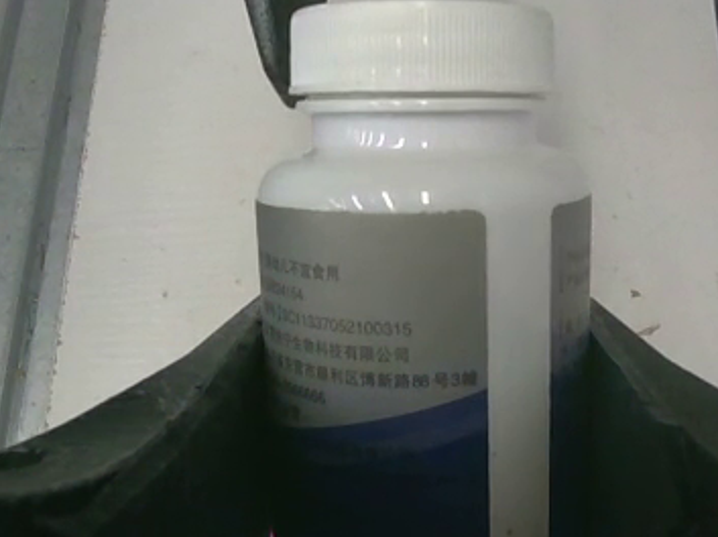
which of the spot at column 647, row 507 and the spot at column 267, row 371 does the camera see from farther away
The spot at column 267, row 371, I'd say.

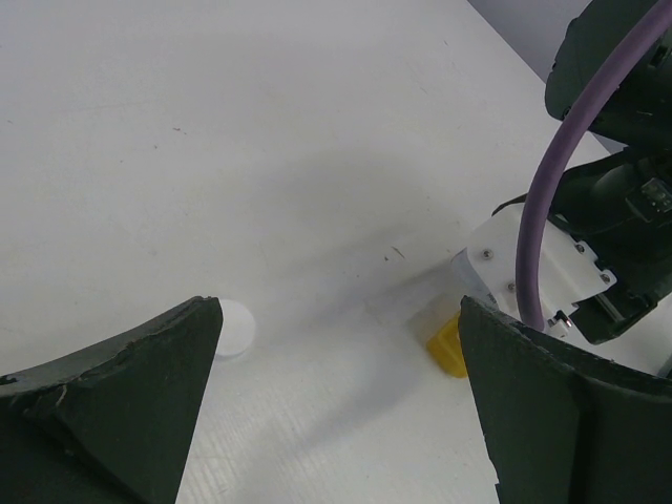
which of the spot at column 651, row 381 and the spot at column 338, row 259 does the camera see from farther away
The spot at column 338, row 259, I'd say.

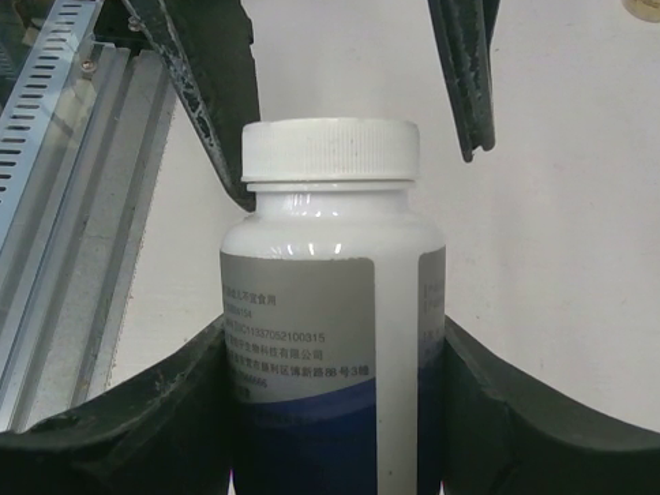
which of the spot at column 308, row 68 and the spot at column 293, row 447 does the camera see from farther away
The spot at column 308, row 68, I'd say.

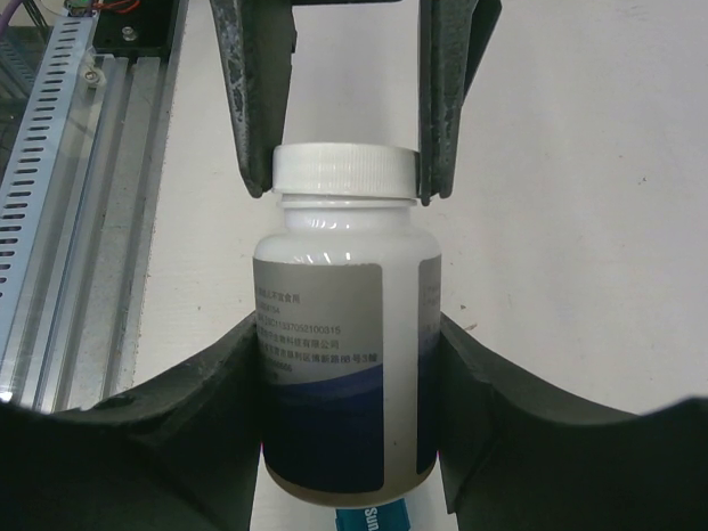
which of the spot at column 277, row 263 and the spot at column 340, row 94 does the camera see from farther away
The spot at column 340, row 94, I'd say.

